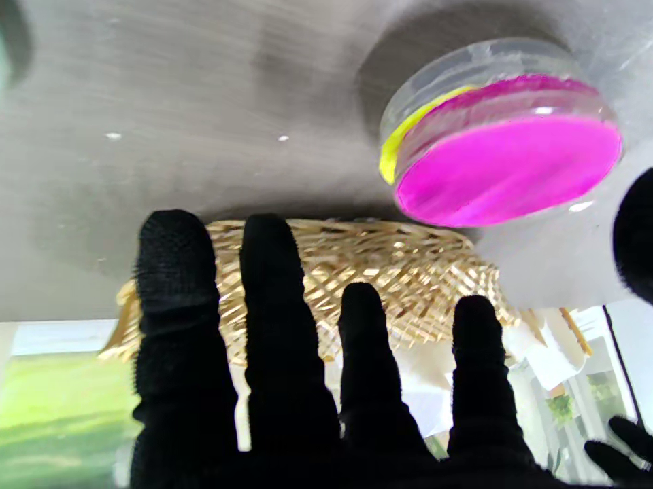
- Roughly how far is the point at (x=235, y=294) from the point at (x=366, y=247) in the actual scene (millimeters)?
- 87 mm
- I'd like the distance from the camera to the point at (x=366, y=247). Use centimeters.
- 24.4 cm
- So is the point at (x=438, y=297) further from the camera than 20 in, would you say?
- no
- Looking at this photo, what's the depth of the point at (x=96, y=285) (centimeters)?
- 35.1 cm
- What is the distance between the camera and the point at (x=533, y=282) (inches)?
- 19.8 in
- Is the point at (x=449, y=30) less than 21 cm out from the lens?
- yes
